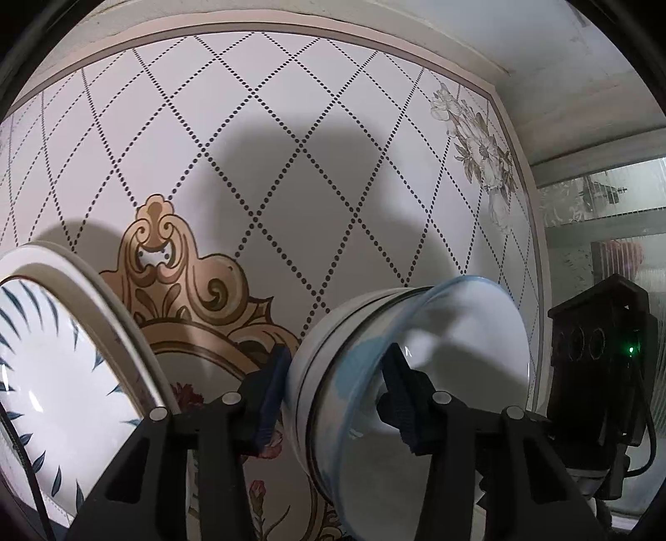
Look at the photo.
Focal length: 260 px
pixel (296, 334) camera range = 152mm
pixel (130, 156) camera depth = 114mm
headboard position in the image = not in view
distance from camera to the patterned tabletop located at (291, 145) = 155mm
